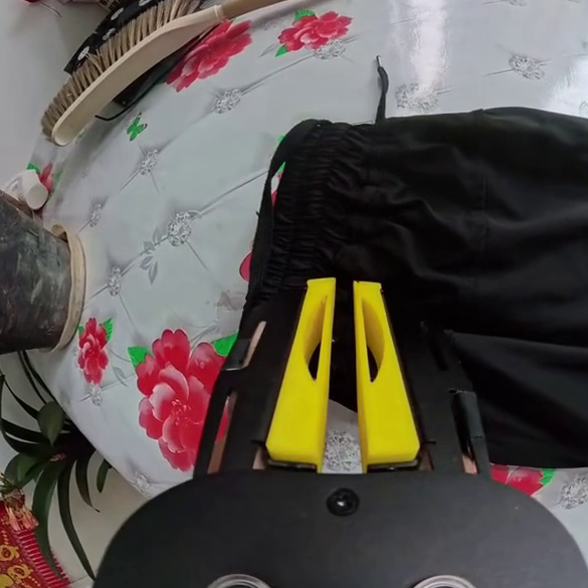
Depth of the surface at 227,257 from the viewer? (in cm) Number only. 23.4
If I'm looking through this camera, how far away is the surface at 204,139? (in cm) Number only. 26.3
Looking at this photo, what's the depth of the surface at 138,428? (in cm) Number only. 26.1
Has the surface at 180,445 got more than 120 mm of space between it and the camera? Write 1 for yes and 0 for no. 1
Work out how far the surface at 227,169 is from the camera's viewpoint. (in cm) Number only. 24.4
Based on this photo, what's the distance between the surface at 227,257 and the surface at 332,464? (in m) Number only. 0.181
